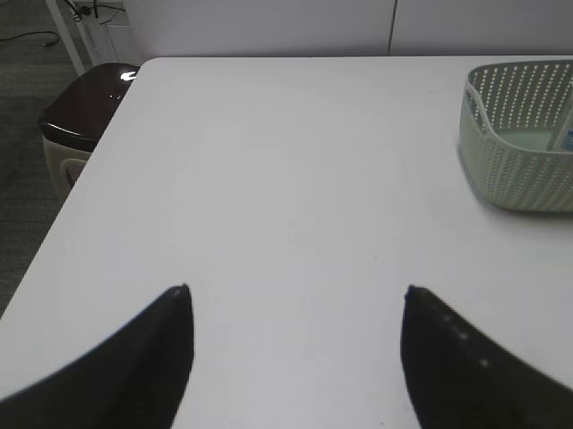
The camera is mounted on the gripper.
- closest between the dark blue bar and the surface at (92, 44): dark blue bar not visible
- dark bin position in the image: (76, 120)
